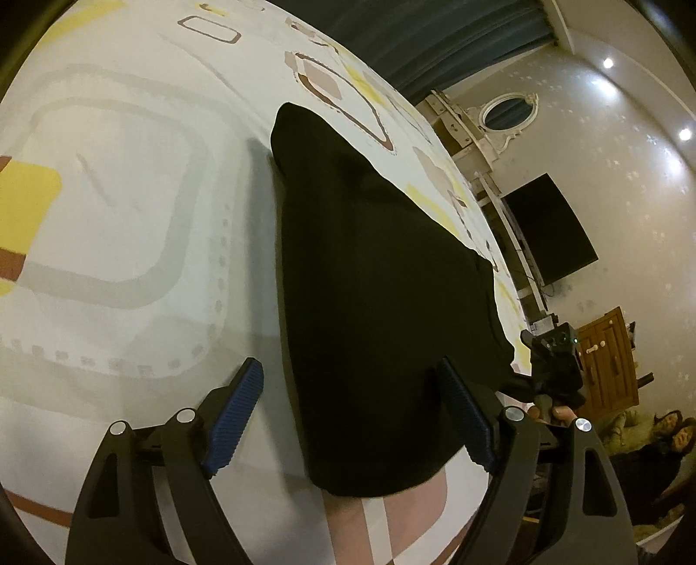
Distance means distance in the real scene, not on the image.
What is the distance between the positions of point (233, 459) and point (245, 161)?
18.0 centimetres

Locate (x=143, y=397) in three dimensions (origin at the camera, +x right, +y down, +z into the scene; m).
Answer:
(-0.079, 0.041, 0.073)

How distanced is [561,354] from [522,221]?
6.350 ft

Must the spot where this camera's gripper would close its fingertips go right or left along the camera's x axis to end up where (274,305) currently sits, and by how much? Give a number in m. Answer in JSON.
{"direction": "left", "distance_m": 0.040}

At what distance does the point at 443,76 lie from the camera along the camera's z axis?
2.153 m

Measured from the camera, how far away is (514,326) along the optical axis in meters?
0.616

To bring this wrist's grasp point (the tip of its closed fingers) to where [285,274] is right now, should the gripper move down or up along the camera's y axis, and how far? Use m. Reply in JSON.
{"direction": "up", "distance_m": 0.043}

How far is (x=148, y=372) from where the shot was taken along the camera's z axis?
78 mm

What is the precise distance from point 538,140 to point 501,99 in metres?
0.753

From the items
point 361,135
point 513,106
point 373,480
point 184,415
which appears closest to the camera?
point 184,415

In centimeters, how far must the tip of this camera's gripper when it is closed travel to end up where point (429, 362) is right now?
4.8

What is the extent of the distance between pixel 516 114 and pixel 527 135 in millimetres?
416

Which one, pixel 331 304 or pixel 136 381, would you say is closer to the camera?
pixel 136 381

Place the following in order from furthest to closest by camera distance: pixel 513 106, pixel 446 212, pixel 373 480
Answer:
pixel 513 106, pixel 446 212, pixel 373 480

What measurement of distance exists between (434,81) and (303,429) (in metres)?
3.347

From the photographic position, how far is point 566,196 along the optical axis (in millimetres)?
1602

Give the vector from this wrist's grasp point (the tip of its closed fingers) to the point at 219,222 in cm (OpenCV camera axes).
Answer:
(-7.2, -7.2, 0.1)

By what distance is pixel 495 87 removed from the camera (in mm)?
2107

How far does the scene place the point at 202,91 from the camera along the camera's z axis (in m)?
0.155

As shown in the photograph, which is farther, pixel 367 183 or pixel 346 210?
pixel 367 183

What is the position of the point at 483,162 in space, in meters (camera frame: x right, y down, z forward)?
(1.217, -1.169, 2.022)

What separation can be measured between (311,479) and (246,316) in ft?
0.287

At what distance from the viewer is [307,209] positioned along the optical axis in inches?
5.59

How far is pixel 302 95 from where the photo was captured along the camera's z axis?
0.282 m

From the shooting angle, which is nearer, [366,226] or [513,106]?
[366,226]

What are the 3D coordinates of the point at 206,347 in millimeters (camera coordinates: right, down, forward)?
(-62, 25, 102)

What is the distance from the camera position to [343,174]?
0.579 feet
